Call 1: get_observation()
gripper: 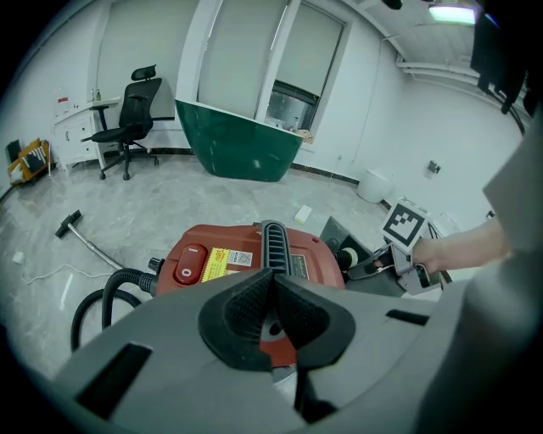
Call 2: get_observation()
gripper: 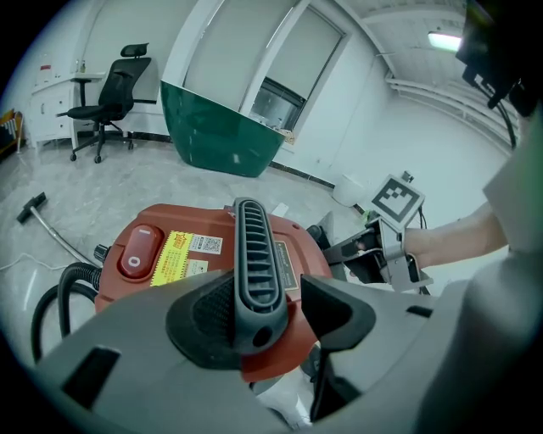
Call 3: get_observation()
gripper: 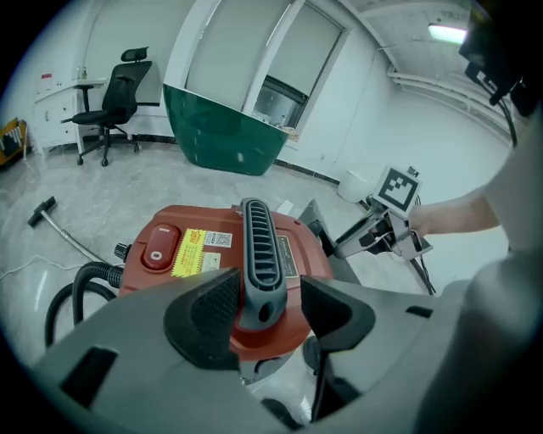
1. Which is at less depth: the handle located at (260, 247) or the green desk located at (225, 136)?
handle
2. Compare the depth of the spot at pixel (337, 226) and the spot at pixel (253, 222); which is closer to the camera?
spot at pixel (253, 222)
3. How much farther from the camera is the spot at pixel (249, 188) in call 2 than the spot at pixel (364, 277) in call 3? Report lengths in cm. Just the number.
34.7
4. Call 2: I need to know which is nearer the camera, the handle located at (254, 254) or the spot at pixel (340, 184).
handle located at (254, 254)
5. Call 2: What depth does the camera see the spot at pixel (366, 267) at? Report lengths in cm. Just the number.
18.5
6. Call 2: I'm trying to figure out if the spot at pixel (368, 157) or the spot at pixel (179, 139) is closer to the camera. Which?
spot at pixel (179, 139)
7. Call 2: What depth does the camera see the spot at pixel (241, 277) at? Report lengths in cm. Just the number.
8.3
